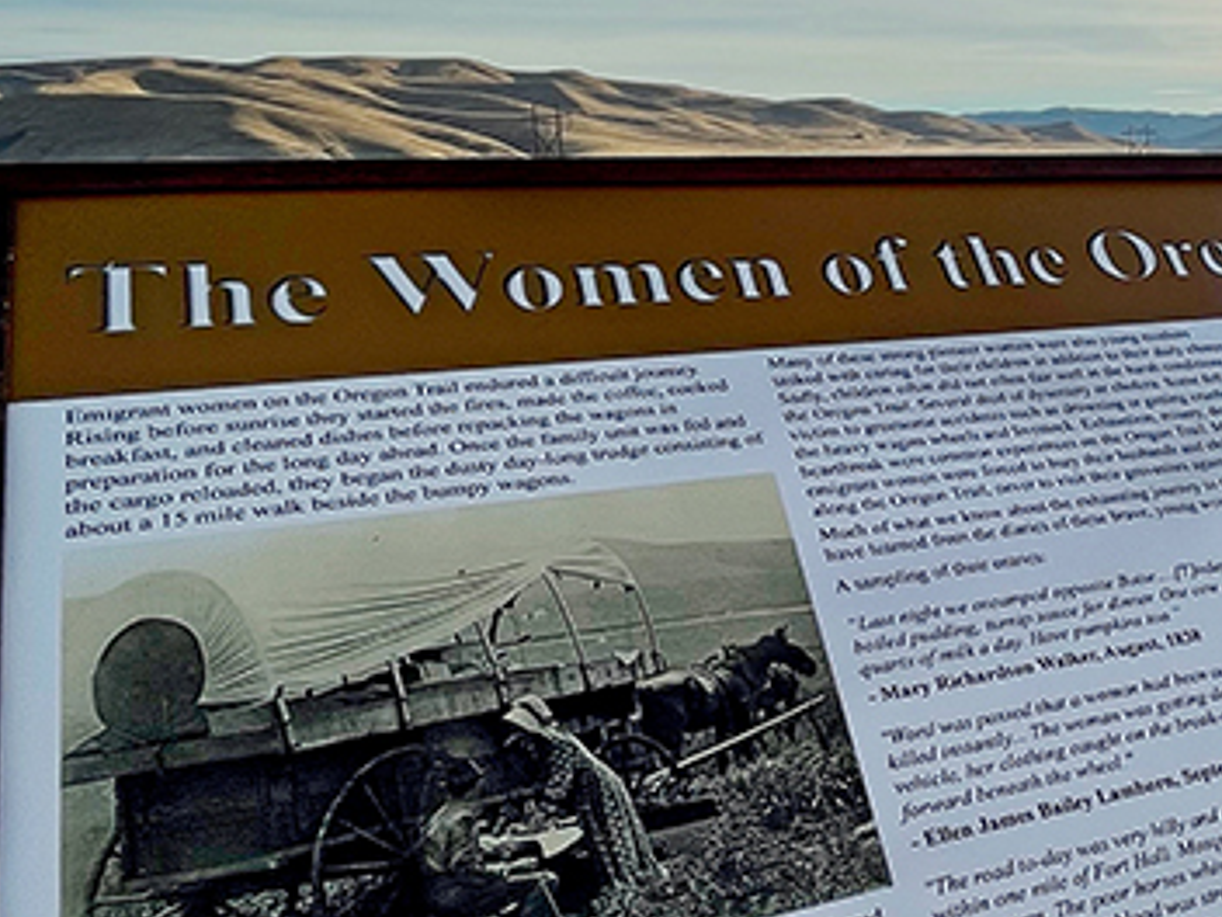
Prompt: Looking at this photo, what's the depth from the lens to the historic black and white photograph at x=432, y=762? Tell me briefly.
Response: 37.1 inches.

